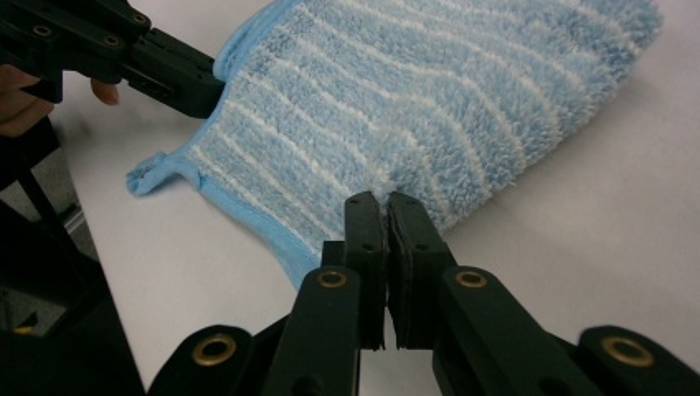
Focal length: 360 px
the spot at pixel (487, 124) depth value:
0.111 m
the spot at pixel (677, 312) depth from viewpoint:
0.099 m
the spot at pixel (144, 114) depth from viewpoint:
0.216 m
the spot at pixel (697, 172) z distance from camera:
0.112 m
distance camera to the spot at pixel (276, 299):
0.132 m
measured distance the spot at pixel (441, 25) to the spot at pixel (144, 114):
0.178 m
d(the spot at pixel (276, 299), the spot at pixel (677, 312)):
0.123 m
